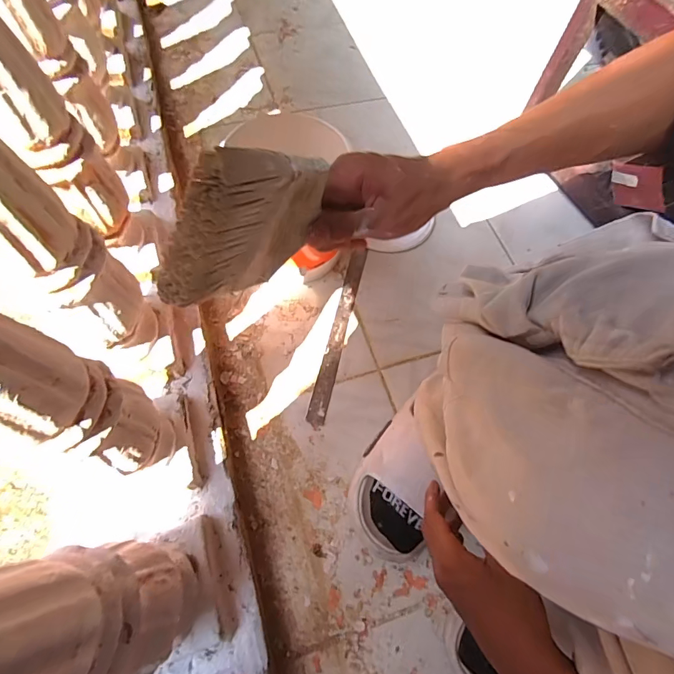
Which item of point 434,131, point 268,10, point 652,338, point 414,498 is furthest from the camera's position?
point 434,131

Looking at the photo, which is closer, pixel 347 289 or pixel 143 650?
pixel 143 650

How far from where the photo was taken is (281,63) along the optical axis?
3.091 ft

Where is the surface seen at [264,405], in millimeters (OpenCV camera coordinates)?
(-104, 98, 591)

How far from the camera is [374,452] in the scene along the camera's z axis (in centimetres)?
52.5

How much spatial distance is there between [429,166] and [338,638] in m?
0.511

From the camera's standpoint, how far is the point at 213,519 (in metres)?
0.483

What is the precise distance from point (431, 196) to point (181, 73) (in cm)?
87.2

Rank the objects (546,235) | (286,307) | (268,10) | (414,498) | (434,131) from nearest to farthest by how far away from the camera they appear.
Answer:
(414,498) → (286,307) → (546,235) → (268,10) → (434,131)

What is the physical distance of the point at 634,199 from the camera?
2.292 feet

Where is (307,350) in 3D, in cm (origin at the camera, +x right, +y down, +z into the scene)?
(-4.6, 2.1, 63.6)

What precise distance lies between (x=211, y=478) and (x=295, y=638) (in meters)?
0.206

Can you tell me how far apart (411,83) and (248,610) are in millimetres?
1754

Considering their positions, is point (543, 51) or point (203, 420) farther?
point (543, 51)

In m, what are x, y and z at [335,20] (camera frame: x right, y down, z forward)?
(-0.004, -0.797, 1.035)

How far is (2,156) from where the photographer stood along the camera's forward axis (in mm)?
301

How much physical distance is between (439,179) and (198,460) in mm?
416

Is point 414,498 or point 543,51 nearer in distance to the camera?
point 414,498

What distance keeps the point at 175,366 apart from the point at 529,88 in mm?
1757

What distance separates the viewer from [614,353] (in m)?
0.118

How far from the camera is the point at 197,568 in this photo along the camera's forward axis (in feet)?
1.388

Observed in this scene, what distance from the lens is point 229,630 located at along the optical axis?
434mm

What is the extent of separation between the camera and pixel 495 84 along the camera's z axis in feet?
5.272
